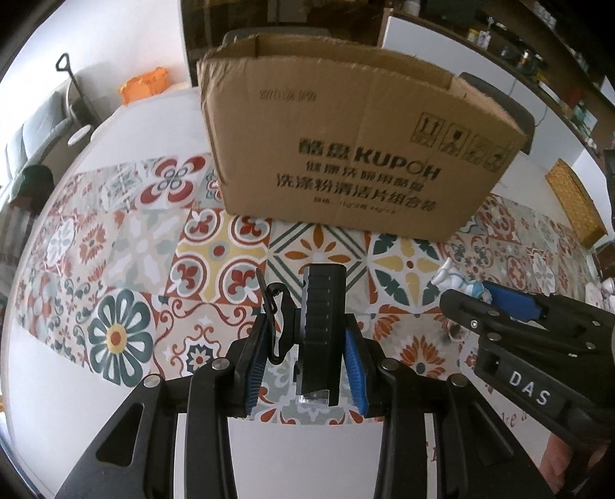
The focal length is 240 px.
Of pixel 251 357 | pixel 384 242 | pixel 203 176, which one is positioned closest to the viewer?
pixel 251 357

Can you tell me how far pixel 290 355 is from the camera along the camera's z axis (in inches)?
6.69

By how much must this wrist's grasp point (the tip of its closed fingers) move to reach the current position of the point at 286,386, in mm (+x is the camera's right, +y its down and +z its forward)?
(-14, 59, 28)

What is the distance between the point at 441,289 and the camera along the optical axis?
153 mm

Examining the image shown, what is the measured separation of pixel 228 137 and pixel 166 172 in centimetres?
17.8

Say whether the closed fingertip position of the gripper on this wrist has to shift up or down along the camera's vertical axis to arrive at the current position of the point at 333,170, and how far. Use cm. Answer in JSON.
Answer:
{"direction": "up", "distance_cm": 10.0}

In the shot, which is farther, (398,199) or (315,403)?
(398,199)

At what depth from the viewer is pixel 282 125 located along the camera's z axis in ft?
0.43

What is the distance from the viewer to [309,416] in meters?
0.15

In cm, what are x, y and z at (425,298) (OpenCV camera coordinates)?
(11.2, 3.5, 19.9)

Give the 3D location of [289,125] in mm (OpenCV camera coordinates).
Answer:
(-10, -85, 130)

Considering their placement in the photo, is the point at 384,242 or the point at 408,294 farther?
the point at 384,242

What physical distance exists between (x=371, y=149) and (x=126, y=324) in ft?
0.81

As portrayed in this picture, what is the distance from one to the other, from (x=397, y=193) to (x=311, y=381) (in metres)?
0.15

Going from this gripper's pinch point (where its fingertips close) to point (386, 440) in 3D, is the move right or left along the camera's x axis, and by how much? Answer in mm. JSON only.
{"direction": "right", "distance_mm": 23}

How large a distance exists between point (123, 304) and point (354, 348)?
210mm

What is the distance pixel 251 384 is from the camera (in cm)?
7.3

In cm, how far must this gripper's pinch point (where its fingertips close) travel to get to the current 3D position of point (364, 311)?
7.8

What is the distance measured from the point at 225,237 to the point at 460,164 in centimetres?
20.9

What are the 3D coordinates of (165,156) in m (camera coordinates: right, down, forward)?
(-0.199, -0.150, 0.271)

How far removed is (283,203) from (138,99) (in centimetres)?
149.1

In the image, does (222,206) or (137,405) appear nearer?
(137,405)

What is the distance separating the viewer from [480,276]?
0.21 meters

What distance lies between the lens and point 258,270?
0.651ft

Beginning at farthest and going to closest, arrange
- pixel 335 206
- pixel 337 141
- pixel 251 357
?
pixel 335 206 > pixel 337 141 > pixel 251 357

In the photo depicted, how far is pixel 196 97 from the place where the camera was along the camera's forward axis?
0.37 meters

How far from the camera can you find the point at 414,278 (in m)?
0.21
